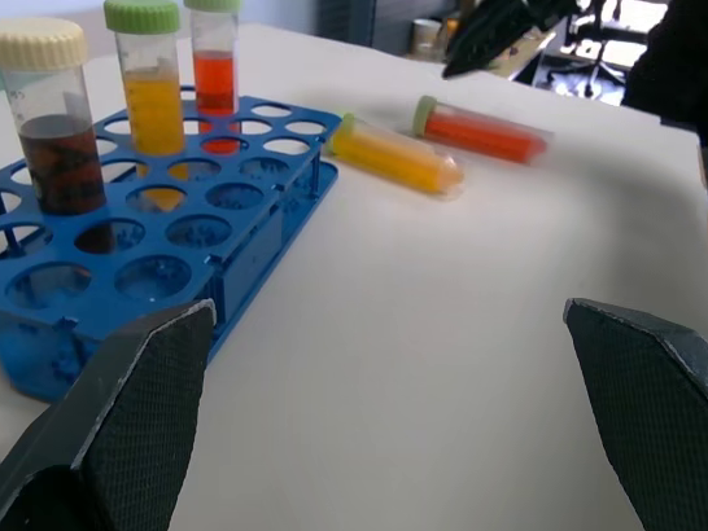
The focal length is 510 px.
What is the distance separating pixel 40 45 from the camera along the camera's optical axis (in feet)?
0.607

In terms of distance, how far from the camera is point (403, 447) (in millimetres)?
196

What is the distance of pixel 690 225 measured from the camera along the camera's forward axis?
0.376m

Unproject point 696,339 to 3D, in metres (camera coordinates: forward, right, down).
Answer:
(0.072, 0.048, 0.011)

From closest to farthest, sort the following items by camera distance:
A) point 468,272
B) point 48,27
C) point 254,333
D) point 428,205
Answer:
1. point 48,27
2. point 254,333
3. point 468,272
4. point 428,205

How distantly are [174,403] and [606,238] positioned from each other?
1.096ft

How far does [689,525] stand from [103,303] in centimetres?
17.5

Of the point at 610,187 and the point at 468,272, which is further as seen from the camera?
the point at 610,187

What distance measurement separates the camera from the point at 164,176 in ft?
0.850

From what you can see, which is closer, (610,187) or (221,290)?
(221,290)

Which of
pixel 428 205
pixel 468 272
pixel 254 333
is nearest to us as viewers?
pixel 254 333

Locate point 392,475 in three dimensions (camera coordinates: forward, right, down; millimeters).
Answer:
(185, 14, 77)

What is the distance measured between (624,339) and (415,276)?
0.209 metres

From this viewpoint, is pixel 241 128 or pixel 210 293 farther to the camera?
pixel 241 128

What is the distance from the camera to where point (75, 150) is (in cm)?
21.2

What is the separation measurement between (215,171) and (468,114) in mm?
247

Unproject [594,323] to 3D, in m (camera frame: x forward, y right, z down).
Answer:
(0.088, 0.041, 0.010)

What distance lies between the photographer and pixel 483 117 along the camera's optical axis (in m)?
0.437

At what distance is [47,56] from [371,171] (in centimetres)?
24.2

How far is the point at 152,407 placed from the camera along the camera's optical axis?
71 mm

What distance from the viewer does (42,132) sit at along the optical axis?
0.201m

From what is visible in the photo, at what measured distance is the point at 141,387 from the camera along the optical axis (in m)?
0.069
